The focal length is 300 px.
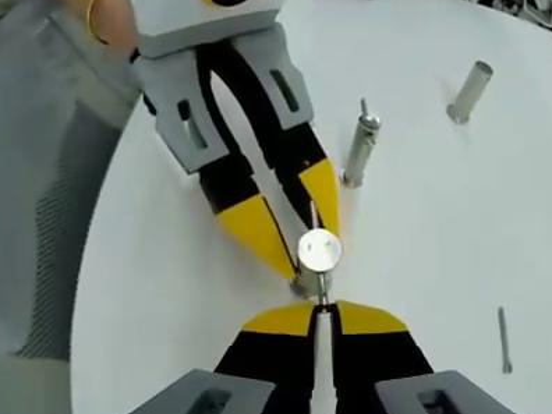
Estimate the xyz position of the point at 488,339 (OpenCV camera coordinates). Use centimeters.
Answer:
(14.1, 9.8, 15.1)

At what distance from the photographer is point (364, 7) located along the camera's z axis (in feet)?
1.128

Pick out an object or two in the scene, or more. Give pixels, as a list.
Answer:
- cotter pin (319, 296)

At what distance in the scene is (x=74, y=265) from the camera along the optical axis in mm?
230

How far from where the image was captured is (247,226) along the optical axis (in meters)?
0.132

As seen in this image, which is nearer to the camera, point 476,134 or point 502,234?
point 502,234

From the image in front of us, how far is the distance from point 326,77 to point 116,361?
0.301 m

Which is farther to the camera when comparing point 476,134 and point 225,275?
point 476,134

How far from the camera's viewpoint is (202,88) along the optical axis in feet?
0.433

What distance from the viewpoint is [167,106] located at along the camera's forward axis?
0.123 m

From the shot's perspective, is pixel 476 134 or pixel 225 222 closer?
pixel 225 222

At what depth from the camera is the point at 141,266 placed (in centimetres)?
18.9

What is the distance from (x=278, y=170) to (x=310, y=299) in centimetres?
8.0

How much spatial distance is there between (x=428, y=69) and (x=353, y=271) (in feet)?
0.816

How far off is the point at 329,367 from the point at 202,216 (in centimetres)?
12.9

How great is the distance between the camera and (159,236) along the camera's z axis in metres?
0.199

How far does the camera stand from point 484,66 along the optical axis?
0.603 ft

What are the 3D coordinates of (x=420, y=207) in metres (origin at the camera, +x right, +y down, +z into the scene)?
(0.106, 0.002, 0.200)
